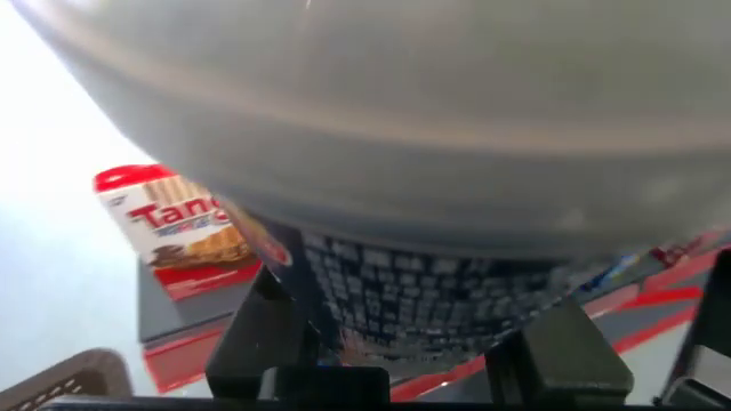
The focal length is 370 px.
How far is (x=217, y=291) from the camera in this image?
33.5cm

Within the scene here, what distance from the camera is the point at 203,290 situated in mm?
330
